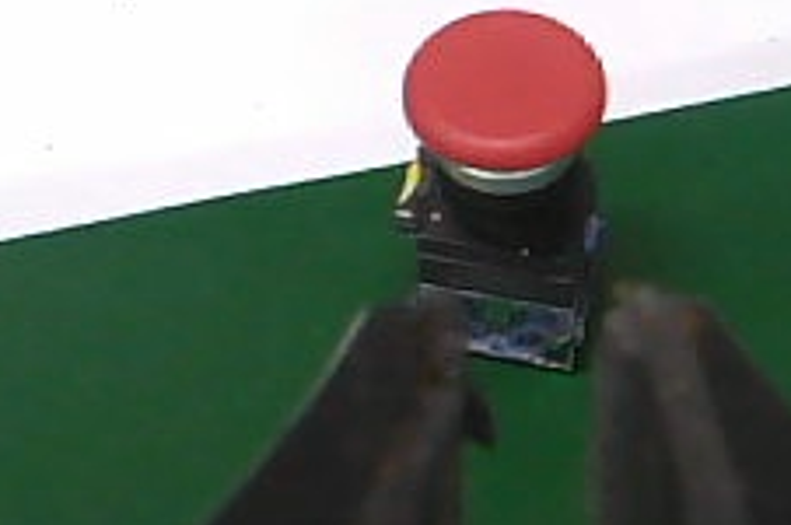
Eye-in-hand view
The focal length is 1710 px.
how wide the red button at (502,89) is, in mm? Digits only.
36
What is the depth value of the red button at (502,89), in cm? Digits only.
31.5
